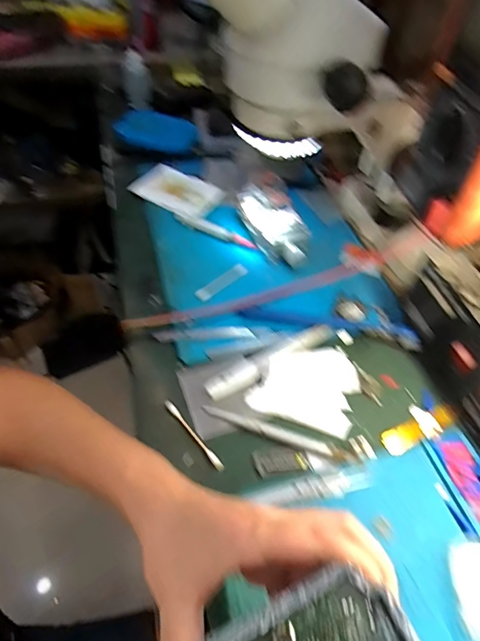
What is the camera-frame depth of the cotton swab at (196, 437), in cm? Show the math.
Edge pixels: (165, 401), (222, 470)
Real size across the view ~ 7.7 cm
Apparent size = sqrt((222 - 165)**2 + (470 - 401)**2) = 89 px
Focal length ~ 420 px
Distance from the camera = focal length * real size / apparent size = 420 * 7.7 / 89 = 36.3 cm
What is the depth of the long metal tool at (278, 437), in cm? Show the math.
Edge pixels: (203, 408), (353, 459)
Real size across the view ~ 13.5 cm
Apparent size = sqrt((353 - 203)**2 + (459 - 408)**2) = 158 px
Distance from the camera = focal length * real size / apparent size = 420 * 13.5 / 158 = 35.9 cm
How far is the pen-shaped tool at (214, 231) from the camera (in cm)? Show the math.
Edge pixels: (173, 213), (256, 248)
Real size across the view ~ 11.2 cm
Apparent size = sqrt((256 - 173)**2 + (248 - 213)**2) = 90 px
Distance from the camera = focal length * real size / apparent size = 420 * 11.2 / 90 = 52.3 cm
